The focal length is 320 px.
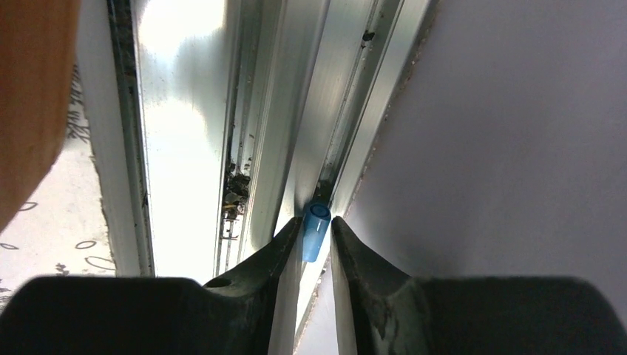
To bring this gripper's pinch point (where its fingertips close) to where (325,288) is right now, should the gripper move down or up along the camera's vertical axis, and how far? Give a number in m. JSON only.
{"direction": "down", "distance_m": 0.046}

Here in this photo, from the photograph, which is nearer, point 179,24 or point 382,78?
point 179,24

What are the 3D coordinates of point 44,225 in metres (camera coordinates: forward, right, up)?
(0.070, -0.060, -0.010)

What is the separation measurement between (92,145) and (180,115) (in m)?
0.02

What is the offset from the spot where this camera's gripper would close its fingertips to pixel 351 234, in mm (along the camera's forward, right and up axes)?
(-35, 13, -1)

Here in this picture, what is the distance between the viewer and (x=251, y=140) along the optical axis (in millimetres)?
100

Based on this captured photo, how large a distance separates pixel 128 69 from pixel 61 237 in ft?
0.14

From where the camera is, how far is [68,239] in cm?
7.5

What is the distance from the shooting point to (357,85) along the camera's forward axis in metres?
0.12

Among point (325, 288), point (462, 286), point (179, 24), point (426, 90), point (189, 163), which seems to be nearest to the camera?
point (462, 286)

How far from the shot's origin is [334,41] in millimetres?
103

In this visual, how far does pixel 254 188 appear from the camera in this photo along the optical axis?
0.11 m

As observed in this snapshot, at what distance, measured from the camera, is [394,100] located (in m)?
0.12

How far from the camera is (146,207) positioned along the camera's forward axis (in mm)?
97

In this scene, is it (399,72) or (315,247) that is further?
(315,247)

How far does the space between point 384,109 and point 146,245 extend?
0.321ft

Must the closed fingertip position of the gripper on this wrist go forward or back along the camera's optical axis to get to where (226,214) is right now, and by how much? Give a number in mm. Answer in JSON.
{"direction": "back", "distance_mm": 35}

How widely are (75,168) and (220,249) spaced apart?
6.8 cm

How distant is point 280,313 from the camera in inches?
3.11

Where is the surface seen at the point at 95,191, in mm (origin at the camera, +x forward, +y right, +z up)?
(68, -48, -2)

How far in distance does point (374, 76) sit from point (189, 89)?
65 millimetres

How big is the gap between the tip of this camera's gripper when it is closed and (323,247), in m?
0.03

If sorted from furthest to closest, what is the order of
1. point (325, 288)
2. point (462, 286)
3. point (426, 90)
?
point (325, 288) > point (426, 90) > point (462, 286)

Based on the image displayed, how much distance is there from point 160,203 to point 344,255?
58 mm

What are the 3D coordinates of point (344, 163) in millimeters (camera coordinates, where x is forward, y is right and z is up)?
(137, 12, 8)

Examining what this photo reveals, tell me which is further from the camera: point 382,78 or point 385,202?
point 385,202

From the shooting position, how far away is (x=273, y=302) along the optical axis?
68mm
